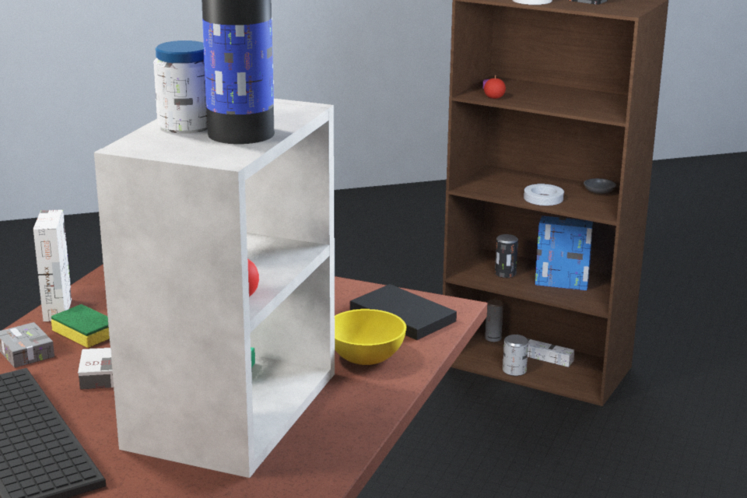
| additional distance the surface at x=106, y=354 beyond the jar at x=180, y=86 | 0.32 m. |
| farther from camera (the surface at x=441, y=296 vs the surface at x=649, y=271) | The surface at x=649, y=271. |
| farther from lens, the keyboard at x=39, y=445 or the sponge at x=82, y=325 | The sponge. |
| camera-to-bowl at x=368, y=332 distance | 2.01 m. |
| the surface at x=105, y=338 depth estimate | 2.01 m. |
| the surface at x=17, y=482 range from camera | 1.60 m. |
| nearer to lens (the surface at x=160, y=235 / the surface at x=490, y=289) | The surface at x=160, y=235. |
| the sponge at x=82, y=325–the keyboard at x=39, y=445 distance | 0.35 m. |
